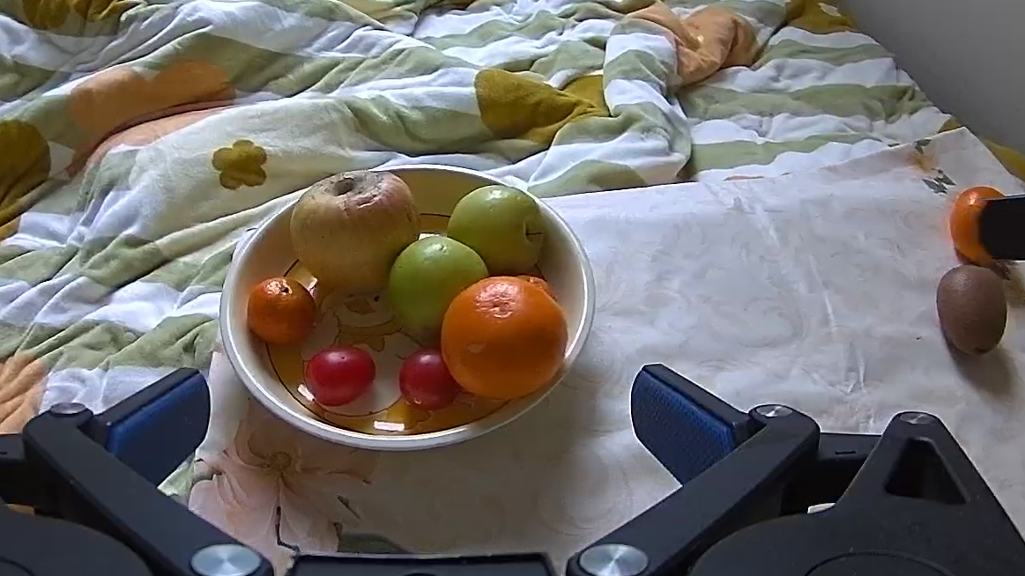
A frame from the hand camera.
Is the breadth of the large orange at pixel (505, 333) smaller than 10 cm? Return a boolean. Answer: True
